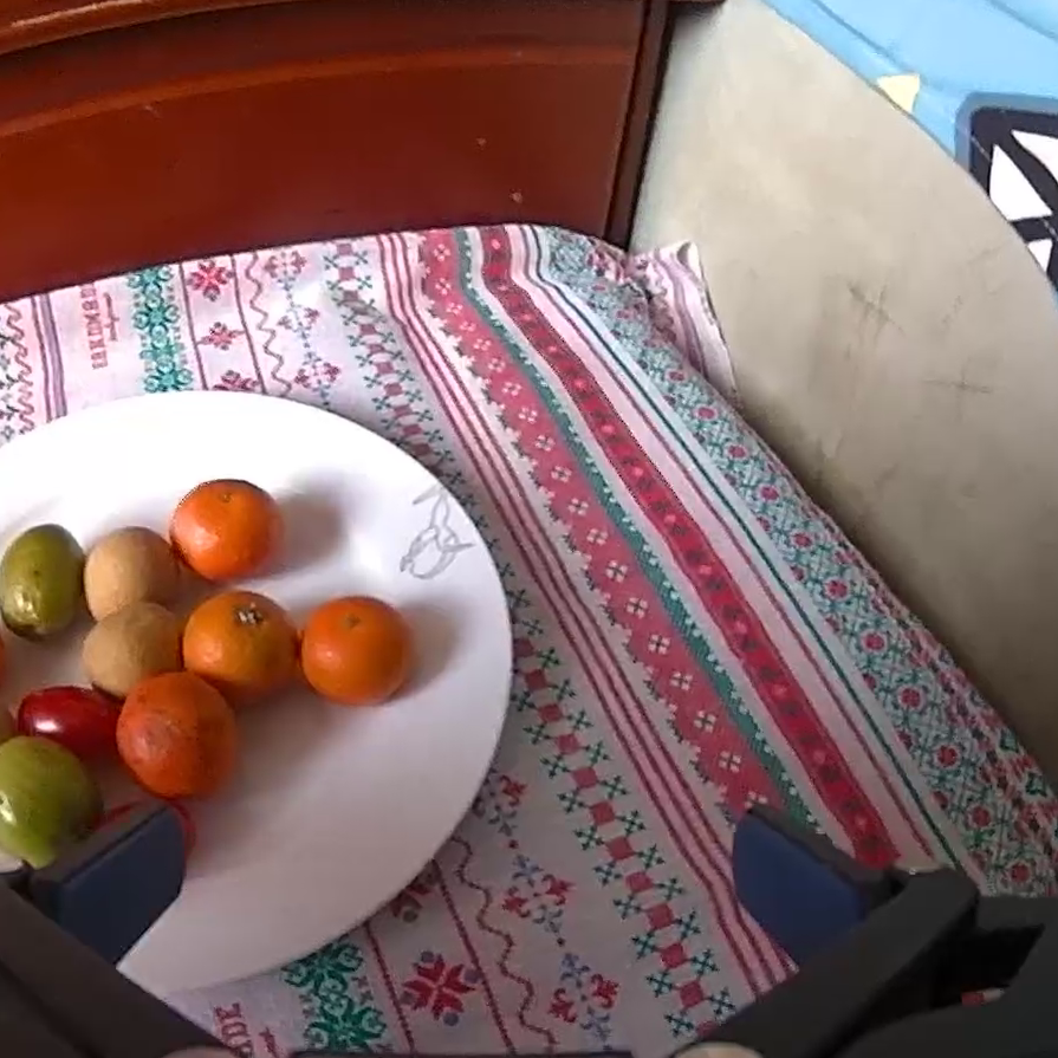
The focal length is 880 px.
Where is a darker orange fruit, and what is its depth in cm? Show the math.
Location: (224, 529)
Edges: (190, 491), (264, 566)
Apparent size = √((264 - 190)² + (566 - 491)²) = 105 px
Actual size ≈ 3.2 cm
Distance from the camera = focal length · actual size / apparent size = 880 · 3.2 / 105 = 26.8 cm
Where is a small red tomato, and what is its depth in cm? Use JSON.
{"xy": [72, 715], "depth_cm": 21.3}
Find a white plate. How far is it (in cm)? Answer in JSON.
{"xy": [336, 805], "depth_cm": 22.1}
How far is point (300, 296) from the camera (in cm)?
34.9
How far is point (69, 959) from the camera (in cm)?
6.8
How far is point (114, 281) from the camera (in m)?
0.317
